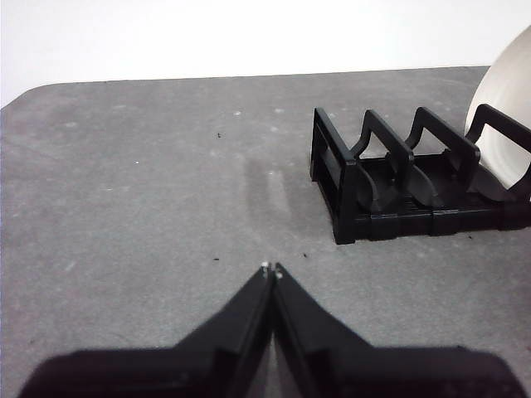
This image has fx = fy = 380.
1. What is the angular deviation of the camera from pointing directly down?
56°
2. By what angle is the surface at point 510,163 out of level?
28°
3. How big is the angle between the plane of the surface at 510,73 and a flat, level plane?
66°
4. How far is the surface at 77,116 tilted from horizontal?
0°
